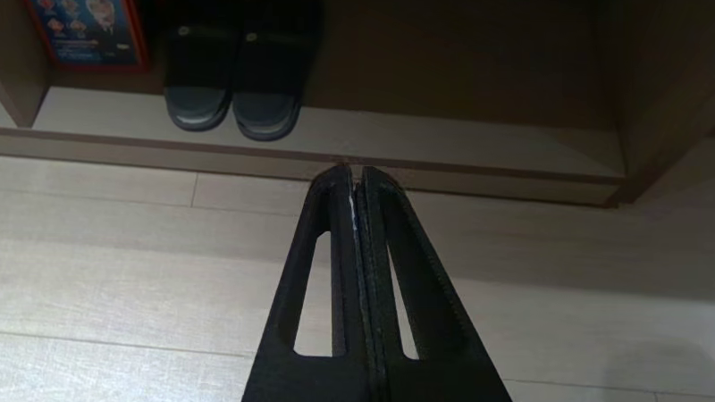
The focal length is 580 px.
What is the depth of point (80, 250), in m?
0.76
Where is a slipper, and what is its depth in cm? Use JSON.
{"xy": [287, 11], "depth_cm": 82.4}
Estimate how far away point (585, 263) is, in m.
0.77
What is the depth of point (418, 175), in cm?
77.9
